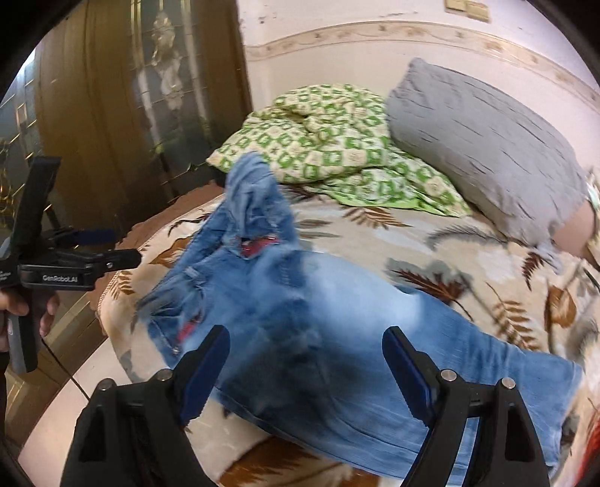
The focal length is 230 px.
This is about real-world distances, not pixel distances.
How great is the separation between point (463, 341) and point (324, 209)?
0.350 m

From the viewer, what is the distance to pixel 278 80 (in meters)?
0.890

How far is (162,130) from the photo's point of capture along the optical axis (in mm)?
712

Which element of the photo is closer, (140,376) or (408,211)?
(140,376)

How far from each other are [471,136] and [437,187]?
15.6 cm

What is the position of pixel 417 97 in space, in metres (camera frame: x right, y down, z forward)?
(0.302, -0.443, 0.439)

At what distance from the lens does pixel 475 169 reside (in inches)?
13.95

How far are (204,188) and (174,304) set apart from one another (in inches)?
18.02

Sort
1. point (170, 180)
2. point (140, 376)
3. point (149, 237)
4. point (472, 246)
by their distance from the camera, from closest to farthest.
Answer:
point (140, 376) → point (472, 246) → point (149, 237) → point (170, 180)

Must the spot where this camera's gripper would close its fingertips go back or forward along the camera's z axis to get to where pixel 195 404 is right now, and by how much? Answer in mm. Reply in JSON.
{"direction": "back", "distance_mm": 63}

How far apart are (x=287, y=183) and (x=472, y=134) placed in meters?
0.468

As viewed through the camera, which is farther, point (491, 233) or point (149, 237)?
point (149, 237)

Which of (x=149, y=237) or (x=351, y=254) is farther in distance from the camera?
(x=149, y=237)

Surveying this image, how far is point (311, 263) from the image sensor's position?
26.3 centimetres

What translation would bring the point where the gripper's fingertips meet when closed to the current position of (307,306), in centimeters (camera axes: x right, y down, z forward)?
(0.3, 0.7, 10.1)

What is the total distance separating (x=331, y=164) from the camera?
1.527 feet

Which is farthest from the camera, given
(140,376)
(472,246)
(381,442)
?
(472,246)

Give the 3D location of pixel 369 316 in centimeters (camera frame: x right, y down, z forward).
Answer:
(6.8, 5.5, 22.8)

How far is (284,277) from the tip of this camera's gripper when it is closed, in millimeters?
99

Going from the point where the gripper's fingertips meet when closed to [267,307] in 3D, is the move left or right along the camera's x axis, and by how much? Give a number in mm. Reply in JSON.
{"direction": "left", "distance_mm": 36}

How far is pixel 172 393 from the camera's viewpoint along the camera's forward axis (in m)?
0.061

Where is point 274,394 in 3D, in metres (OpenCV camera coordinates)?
(-0.027, 0.121, 0.188)

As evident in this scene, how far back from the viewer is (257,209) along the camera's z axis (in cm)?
24.7

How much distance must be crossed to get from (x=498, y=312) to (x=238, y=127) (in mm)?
1263

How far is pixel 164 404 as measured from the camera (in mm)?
53

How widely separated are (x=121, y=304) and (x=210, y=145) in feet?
2.962

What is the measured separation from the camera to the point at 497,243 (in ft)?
1.146
